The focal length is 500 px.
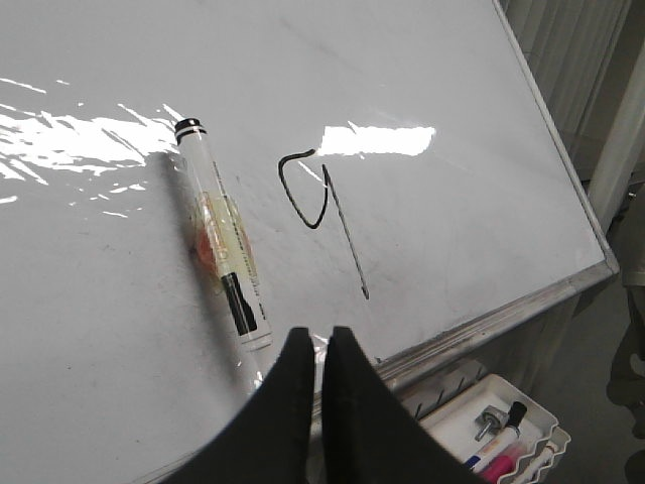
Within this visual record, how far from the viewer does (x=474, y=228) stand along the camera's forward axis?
0.436 m

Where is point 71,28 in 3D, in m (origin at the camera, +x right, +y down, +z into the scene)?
(-0.122, -0.093, 0.242)

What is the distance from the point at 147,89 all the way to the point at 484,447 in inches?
18.15

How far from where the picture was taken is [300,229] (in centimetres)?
29.4

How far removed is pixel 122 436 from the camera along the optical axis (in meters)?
0.189

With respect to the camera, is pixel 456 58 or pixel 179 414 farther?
pixel 456 58

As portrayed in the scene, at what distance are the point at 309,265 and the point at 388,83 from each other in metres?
0.208

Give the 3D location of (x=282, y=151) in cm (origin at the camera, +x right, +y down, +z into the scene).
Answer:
(-2.5, -4.4, 30.9)

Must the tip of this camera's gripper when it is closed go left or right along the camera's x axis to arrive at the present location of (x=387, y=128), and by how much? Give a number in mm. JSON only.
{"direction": "right", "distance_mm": 52}

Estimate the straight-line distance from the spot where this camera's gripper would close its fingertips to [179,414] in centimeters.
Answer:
11.6

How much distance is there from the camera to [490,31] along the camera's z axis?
0.630 metres

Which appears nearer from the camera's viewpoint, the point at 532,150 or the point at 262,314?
the point at 262,314

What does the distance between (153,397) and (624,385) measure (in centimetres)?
98.4

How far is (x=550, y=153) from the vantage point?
0.613 metres

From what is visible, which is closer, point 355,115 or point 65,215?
point 65,215

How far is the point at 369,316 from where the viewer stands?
0.305m

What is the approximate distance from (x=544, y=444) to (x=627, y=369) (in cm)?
51.5

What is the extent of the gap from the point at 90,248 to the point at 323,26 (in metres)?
0.261

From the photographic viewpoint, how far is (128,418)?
7.57 inches

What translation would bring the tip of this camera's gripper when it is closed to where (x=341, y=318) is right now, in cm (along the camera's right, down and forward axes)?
(1.1, 2.3, 17.2)

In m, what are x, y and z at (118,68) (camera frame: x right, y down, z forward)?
(-0.103, -0.077, 0.251)

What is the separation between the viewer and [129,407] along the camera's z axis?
0.194 meters

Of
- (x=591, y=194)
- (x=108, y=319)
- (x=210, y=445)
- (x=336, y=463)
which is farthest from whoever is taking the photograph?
(x=591, y=194)

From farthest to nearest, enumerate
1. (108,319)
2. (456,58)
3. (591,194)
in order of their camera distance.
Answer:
1. (591,194)
2. (456,58)
3. (108,319)

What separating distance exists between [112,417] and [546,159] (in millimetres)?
556

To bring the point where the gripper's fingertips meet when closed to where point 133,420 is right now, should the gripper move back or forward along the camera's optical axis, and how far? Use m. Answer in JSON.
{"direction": "forward", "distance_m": 0.077}

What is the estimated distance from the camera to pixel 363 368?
9.2 cm
